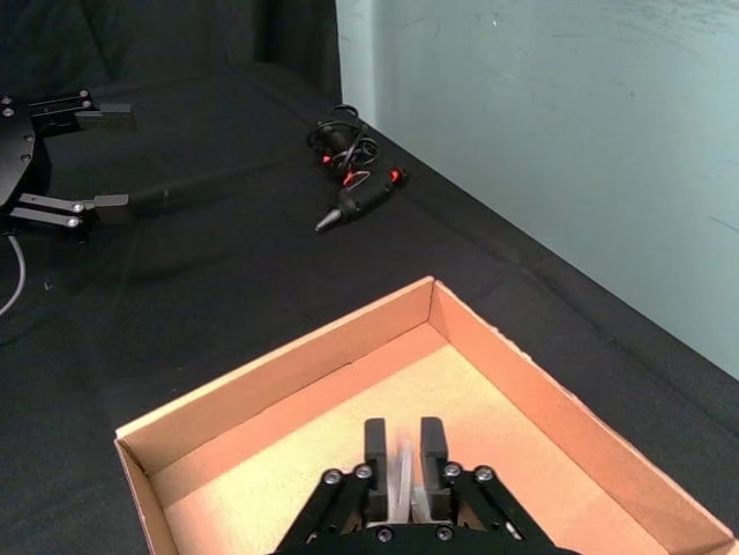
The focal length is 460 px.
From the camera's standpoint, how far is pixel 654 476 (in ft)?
0.69

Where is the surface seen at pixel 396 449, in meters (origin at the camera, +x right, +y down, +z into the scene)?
(0.016, 0.094, 0.251)

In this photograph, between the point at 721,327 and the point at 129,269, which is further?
the point at 721,327

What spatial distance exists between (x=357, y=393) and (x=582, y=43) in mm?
551

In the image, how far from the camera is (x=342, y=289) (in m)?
0.35

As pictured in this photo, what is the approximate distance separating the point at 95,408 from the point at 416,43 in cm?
82.5

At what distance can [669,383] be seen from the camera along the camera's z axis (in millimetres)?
291

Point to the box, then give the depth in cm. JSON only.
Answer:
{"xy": [277, 376], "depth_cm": 26.0}

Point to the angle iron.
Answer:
(404,472)

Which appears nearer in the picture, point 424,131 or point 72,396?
point 72,396

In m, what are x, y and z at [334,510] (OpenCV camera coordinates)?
(-0.009, 0.063, 0.124)

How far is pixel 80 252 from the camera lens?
37.3cm

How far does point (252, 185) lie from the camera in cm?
45.4

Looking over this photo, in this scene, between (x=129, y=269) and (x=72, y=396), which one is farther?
(x=129, y=269)

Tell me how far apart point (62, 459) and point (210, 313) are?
122 mm

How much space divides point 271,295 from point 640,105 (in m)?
0.50

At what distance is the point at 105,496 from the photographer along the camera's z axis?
0.23 metres

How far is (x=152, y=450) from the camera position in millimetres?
230

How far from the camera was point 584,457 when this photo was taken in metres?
0.24
